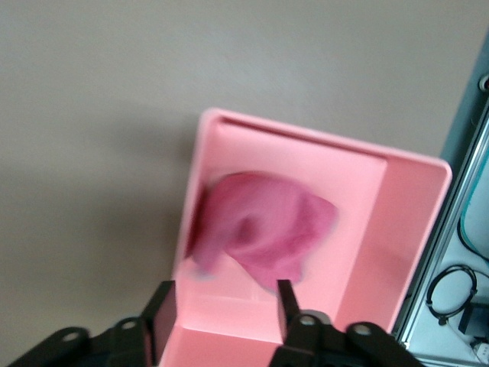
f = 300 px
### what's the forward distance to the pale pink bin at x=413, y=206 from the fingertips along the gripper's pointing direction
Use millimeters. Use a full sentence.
Depth-wise, along the approach, the pale pink bin at x=413, y=206 lies in front of the fingers by 166 millimeters.

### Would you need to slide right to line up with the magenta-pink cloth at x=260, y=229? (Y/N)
Y

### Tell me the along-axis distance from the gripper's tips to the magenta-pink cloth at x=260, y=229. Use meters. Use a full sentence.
Looking down the gripper's axis, the fingertips are behind the magenta-pink cloth at x=260, y=229 by 0.202 meters.

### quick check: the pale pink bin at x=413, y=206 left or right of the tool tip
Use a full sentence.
With the gripper as reference, the pale pink bin at x=413, y=206 sits to the right.

